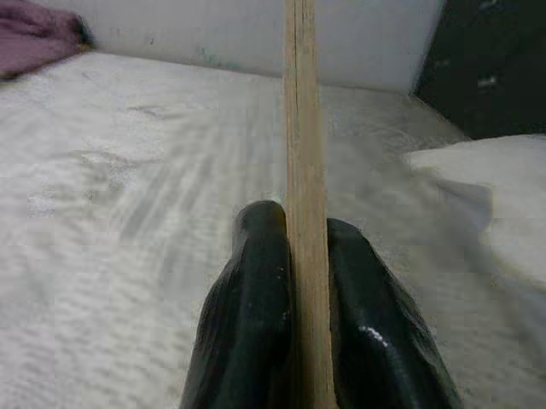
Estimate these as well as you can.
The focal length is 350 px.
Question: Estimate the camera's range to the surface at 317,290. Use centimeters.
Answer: 6.7 centimeters

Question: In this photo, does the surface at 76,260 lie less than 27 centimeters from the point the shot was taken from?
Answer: No

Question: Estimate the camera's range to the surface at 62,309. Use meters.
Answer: 0.362 meters

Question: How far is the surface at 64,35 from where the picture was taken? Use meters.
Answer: 1.173 meters

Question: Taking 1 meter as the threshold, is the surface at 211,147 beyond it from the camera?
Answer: No

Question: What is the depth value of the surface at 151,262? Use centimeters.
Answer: 43.4 centimeters

